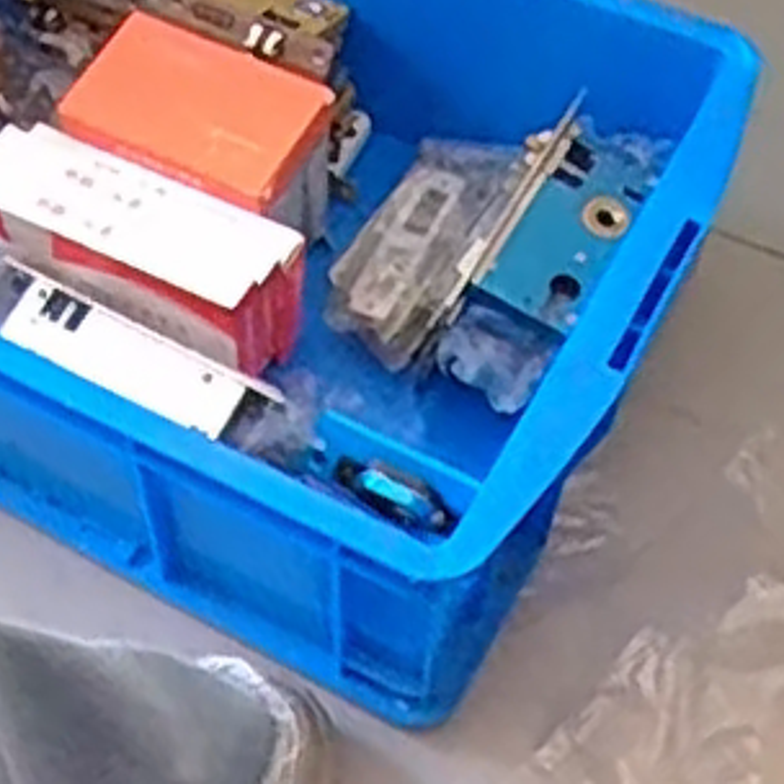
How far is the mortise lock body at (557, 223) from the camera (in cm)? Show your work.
Edge pixels: (615, 140), (516, 313)
Actual size ≈ 10.3 cm
Size in the image = √((615 − 516)² + (313 − 140)²) = 199 px
Focal length ≈ 1460 px
Depth = focal length × actual size / size in the image = 1460 × 10.3 / 199 = 75.6 cm
